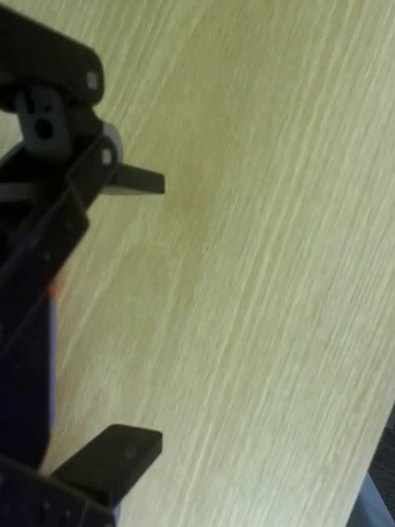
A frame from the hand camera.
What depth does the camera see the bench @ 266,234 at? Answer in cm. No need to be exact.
It's 22 centimetres away.
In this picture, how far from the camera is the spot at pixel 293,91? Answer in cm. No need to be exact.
Looks like 21 centimetres.
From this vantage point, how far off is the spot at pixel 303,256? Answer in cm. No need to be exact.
Approximately 21 centimetres.
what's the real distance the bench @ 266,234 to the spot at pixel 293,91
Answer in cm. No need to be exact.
About 7 centimetres, straight-line.
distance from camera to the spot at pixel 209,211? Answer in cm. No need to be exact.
Looks like 22 centimetres.
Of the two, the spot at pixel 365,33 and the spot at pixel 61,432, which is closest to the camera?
It's the spot at pixel 365,33.
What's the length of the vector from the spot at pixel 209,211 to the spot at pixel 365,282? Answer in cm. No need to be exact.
Close to 8 centimetres.
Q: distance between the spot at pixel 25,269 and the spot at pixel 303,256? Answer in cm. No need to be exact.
I get 16 centimetres.
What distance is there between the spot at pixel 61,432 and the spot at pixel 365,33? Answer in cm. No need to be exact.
It comes to 26 centimetres.
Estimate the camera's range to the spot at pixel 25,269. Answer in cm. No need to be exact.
Roughly 8 centimetres.
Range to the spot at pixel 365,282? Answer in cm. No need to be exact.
It's about 21 centimetres away.
